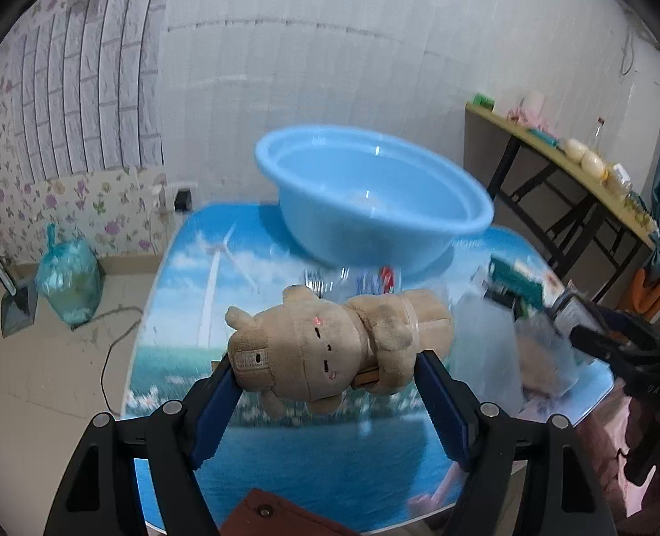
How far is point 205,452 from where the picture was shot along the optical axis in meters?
0.06

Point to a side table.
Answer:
(567, 166)

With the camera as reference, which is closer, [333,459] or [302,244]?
[333,459]

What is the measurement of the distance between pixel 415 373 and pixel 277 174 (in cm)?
17.0

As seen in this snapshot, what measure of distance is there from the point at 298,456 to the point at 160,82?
798 millimetres

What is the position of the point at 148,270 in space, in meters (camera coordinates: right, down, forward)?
(-0.689, 0.000, 0.866)

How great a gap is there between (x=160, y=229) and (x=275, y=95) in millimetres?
568

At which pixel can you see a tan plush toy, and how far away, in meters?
(327, 334), 0.097 meters

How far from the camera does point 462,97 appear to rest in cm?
64.6

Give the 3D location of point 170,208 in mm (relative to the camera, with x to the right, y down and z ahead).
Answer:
(-503, -195, 737)

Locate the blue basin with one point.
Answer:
(371, 206)

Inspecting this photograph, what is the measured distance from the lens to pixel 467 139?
2.487 feet

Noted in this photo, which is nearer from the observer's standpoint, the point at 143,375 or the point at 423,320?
the point at 423,320

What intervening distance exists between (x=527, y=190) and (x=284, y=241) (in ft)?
2.67

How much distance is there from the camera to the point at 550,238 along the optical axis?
585 mm

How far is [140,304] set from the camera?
78.0 cm

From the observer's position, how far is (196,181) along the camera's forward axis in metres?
0.70

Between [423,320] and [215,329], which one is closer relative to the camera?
[423,320]

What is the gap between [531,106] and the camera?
23.24 inches

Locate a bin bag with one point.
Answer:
(66, 286)

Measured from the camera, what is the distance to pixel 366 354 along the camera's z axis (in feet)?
0.33
